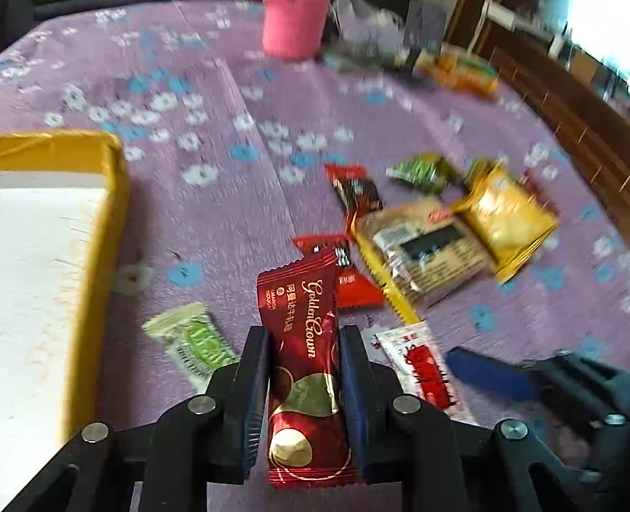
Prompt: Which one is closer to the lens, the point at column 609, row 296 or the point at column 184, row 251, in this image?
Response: the point at column 184, row 251

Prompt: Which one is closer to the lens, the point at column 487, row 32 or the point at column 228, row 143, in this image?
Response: the point at column 228, row 143

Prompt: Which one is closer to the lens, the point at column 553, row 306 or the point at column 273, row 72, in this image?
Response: the point at column 553, row 306

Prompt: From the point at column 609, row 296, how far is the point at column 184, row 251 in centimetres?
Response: approximately 38.2 cm

